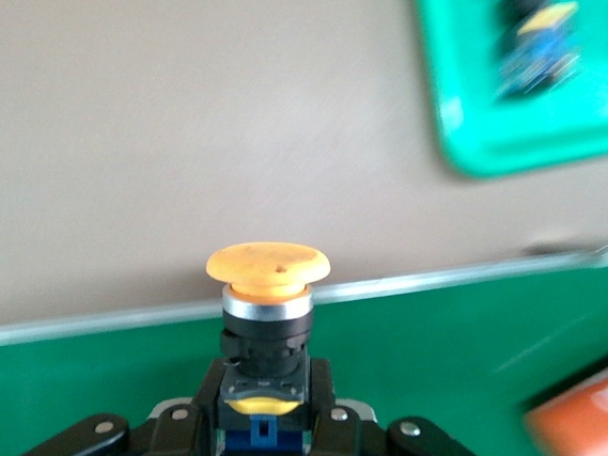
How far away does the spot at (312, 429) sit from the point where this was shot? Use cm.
12.2 cm
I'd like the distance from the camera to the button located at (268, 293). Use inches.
5.1 in
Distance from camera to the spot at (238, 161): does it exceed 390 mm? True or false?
false
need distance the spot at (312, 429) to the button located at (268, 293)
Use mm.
43 mm
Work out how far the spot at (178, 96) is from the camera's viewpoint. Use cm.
26.8 cm
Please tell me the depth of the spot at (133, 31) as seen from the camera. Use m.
0.264 m
